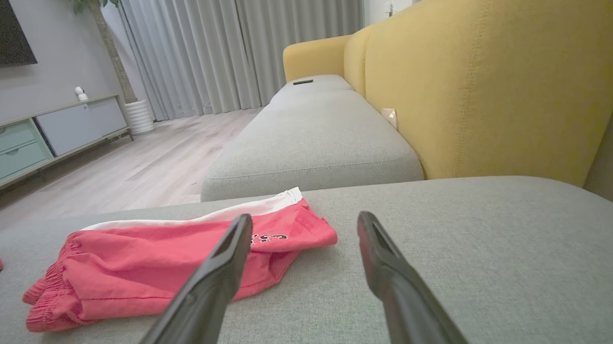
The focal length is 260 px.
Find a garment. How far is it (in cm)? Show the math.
Position in the image: (118, 273)
Edge pixels: (33, 285), (334, 231)
Size in the image = √((334 − 33)² + (285 − 231)²) = 306 px
True size ≈ 30.1 cm
Depth = focal length × true size ÷ size in the image = 260 × 30.1 ÷ 306 = 25.6 cm
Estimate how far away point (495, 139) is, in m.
0.491
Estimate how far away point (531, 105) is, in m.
0.452
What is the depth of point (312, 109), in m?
1.039
